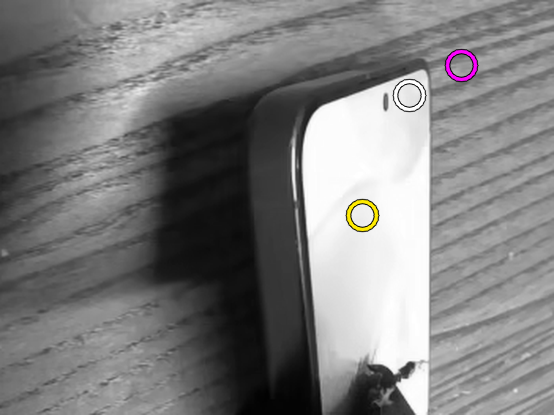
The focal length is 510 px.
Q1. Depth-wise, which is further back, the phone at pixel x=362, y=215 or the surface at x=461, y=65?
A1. The surface at x=461, y=65.

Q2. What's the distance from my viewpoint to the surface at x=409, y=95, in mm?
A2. About 103 millimetres.

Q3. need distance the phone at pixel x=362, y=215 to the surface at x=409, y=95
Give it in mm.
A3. About 29 millimetres.

